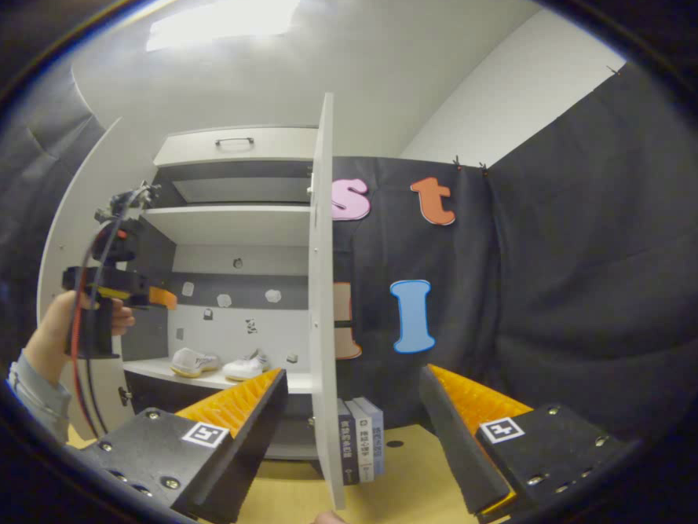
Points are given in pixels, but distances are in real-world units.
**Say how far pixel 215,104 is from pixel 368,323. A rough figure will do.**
2.00 metres

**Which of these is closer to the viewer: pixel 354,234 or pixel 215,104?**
Pixel 354,234

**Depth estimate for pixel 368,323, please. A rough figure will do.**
0.88 metres

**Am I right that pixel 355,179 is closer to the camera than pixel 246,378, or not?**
No

